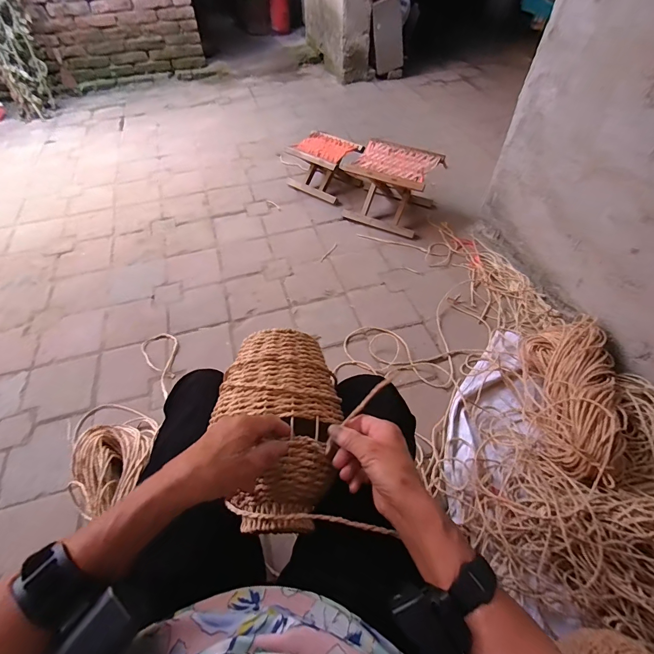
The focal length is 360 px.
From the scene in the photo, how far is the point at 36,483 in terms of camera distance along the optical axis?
895 millimetres

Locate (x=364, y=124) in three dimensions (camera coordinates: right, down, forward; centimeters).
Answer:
(23.1, -123.8, 218.7)

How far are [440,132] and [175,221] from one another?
1.63 m

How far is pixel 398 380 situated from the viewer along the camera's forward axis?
1.07 metres

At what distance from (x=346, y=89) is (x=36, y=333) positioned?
233.9 cm

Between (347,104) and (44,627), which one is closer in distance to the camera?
(44,627)

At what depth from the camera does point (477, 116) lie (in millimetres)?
2312

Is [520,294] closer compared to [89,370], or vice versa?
[89,370]

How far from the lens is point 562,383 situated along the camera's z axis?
37.54 inches

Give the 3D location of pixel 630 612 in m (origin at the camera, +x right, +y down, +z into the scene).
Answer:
(0.600, 0.564, 0.709)

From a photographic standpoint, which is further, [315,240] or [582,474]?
[315,240]

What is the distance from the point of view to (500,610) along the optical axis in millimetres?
293

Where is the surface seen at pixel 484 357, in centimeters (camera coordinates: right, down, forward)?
(49.6, 9.6, 112.9)

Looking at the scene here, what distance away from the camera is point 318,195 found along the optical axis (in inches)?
65.22

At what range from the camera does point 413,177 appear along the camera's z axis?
1360 millimetres

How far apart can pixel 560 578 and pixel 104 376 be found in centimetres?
125.0

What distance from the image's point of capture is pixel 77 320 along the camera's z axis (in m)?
1.22

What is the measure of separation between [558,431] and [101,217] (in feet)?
6.10

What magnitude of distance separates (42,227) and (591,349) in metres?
2.12

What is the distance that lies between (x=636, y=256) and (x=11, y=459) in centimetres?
172.0

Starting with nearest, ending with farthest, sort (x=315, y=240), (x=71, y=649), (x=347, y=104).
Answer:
(x=71, y=649), (x=315, y=240), (x=347, y=104)

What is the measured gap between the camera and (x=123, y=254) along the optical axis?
1.44m

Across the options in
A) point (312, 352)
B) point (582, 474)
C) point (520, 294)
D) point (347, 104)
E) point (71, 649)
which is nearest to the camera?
point (71, 649)
